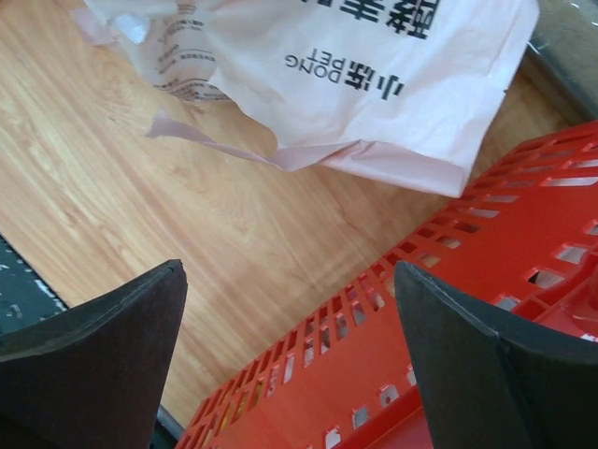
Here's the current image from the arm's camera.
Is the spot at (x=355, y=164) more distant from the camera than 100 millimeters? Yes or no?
yes
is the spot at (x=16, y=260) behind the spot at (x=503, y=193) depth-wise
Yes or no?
yes
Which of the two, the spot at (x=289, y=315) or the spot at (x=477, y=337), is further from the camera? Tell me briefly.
The spot at (x=289, y=315) is further.
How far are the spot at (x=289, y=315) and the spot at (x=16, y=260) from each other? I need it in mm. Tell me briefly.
Looks like 250 millimeters.
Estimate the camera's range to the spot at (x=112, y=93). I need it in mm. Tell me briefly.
331 millimeters or so.
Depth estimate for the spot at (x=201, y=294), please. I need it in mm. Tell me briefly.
Looks like 365 millimeters.
